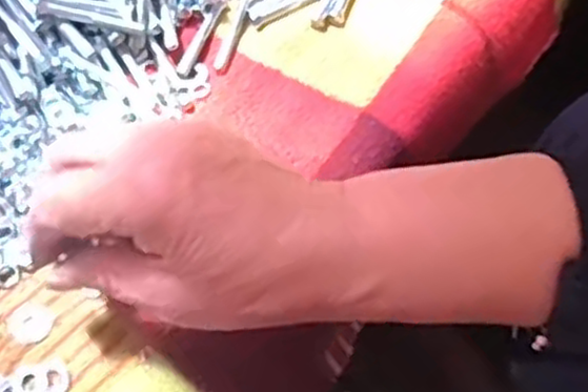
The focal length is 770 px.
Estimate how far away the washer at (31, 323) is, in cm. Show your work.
Edges: (8, 322), (54, 322)
Real size ≈ 2.2 cm
Size in pixels = 54 − 8 = 46 px
Distance from the camera = focal length × real size ÷ size in pixels = 770 × 2.2 ÷ 46 = 36.8 cm
